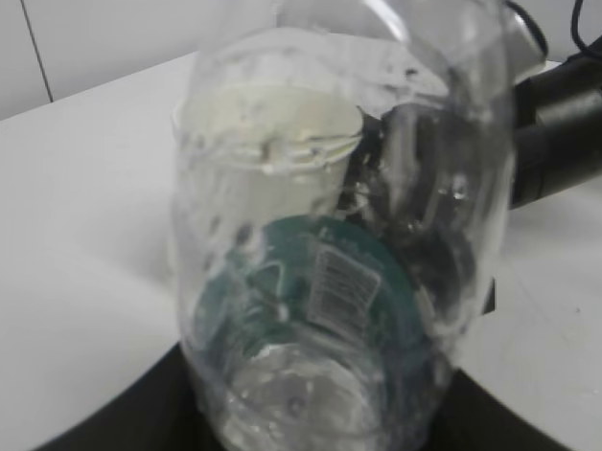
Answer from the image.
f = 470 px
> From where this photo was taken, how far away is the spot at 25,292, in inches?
The spot at 25,292 sits about 8.9 in away.
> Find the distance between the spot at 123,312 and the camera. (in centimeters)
Looks like 21.6 cm.
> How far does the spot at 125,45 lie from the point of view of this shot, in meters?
Maybe 0.493 m.
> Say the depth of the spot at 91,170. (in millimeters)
325 mm or so.
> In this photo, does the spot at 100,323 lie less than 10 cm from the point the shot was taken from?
no
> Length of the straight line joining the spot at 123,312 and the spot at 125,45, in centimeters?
roughly 37.4 cm
